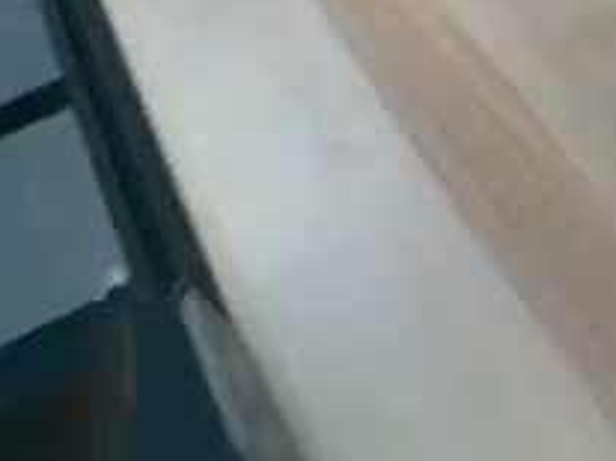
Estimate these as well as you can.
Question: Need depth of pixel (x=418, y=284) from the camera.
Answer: 24.7 cm

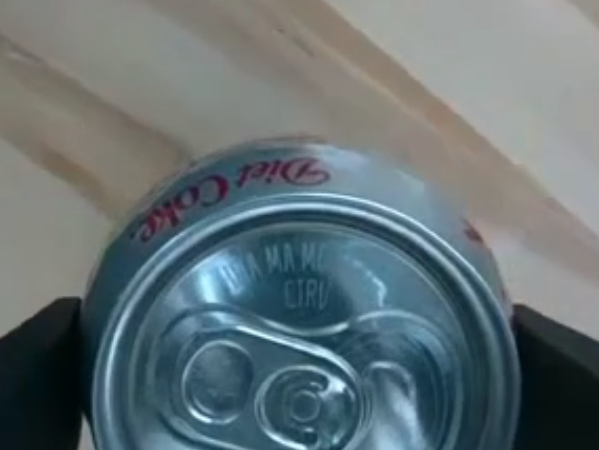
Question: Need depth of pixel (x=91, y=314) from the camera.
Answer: 8.9 cm

